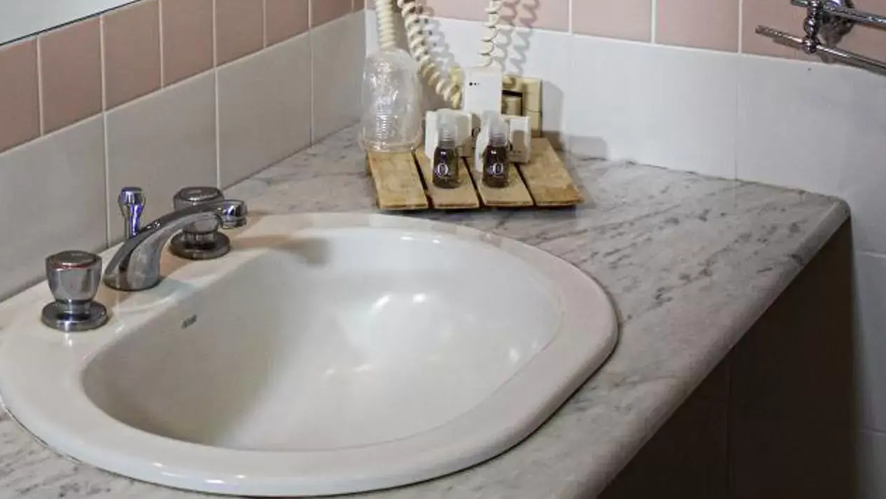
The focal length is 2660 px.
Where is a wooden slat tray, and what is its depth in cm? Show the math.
Pixel: (472, 191)
Edges: (371, 182), (580, 188)
Size in the image = √((580 - 371)² + (188 - 182)²) = 209 px
Physical size ≈ 20.0 cm
Distance = focal length × physical size / size in the image = 2660 × 20.0 / 209 = 254.5 cm
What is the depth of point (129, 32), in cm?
246.2
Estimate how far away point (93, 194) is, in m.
2.420
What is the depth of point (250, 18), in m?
2.637
